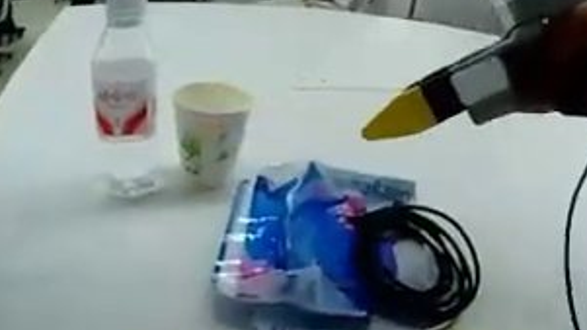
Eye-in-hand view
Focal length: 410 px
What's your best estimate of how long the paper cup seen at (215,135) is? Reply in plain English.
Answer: I'd say 0.097 m.
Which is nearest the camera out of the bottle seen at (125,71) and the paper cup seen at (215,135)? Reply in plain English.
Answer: The nearer one is the bottle.
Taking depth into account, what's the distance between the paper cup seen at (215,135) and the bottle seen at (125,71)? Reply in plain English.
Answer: Looks like 0.096 m.
